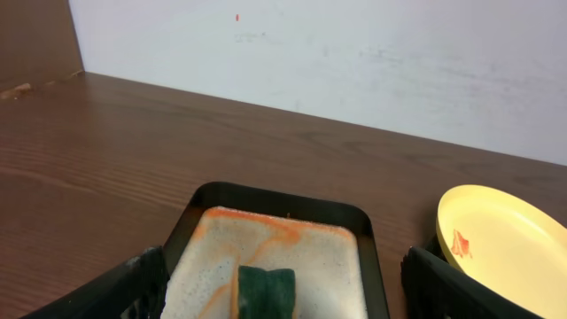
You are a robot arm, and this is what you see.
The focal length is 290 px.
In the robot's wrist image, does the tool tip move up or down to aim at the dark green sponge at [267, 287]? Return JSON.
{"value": "down"}
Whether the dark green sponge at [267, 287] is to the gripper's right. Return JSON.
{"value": false}
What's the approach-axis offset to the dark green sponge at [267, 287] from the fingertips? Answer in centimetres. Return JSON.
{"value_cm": 9.3}
